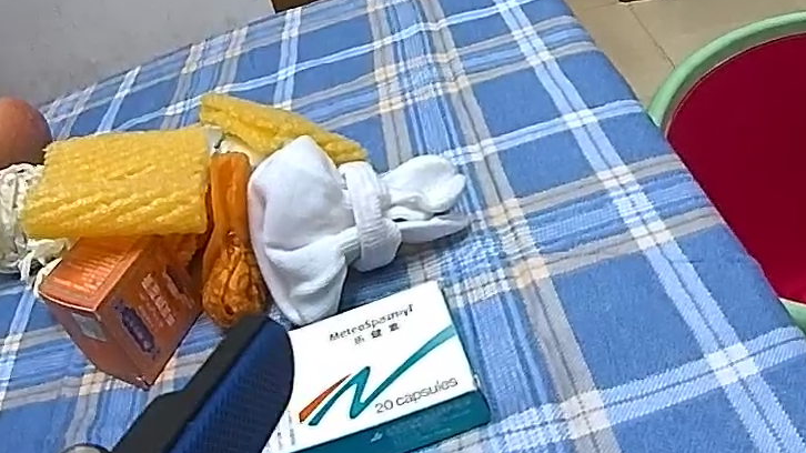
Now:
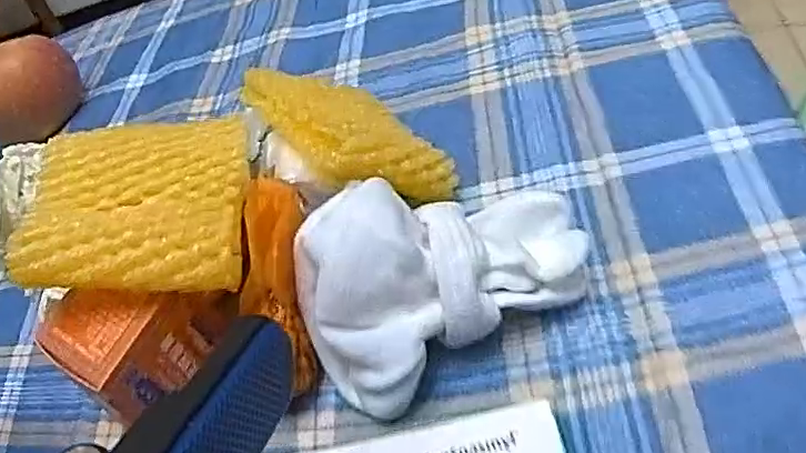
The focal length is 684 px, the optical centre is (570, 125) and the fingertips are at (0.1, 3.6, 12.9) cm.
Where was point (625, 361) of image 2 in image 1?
[500, 268]
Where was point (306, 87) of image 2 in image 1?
[251, 104]
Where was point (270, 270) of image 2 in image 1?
[229, 212]
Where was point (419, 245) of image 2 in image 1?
[339, 184]
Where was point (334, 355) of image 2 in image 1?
[277, 273]
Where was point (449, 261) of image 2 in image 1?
[361, 195]
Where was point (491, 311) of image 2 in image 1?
[394, 231]
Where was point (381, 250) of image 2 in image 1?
[311, 184]
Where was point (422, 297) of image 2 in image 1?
[342, 223]
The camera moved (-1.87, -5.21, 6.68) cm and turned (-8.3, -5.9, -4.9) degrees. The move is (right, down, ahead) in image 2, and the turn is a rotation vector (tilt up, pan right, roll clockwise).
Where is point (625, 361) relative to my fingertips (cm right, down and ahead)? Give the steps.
Match in image 1: (500, 268)
Lens distortion: small
Without the rotation = (500, 268) rotated by (8.3, 5.9, 4.9) degrees = (564, 163)
Parallax in y = 163 - 361 = -198 px
Pixels from centre = 163 - 125 = 38 px
Depth = (focal length · move down - pixels from centre · move ahead) / parallax = (684 · (-5.21) - 38 · 6.68) / (-198) = (-3563.64 - 253.84) / (-198) = -3817.48 / (-198) = 19.3 cm
Right of the camera ≈ 1.6 cm
Down from the camera ≈ 6.9 cm
Offset = (right, down, depth) - fingertips = (1.6, 6.9, 19.3) - (0.1, 3.6, 12.9) = (1.5, 3.3, 6.4) cm
Between the fingers? no
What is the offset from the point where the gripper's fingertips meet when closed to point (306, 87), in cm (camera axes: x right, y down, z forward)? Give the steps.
Match in image 1: (251, 104)
Lens distortion: significant, but it mostly cancels in the depth
Without the rotation = (251, 104) rotated by (8.3, 5.9, 4.9) degrees = (335, -17)
Parallax in y = -17 - 87 = -104 px
Pixels from centre = -17 - 125 = -142 px
Depth = (focal length · move down - pixels from centre · move ahead) / parallax = (684 · (-5.21) - (-142) · 6.68) / (-104) = (-3563.64 - (-948.56)) / (-104) = -2615.08 / (-104) = 25.1 cm
Right of the camera ≈ -10.2 cm
Down from the camera ≈ -1.5 cm
Offset = (right, down, depth) - fingertips = (-10.2, -1.5, 25.1) - (0.1, 3.6, 12.9) = (-10.3, -5.1, 12.2) cm
Between the fingers? no
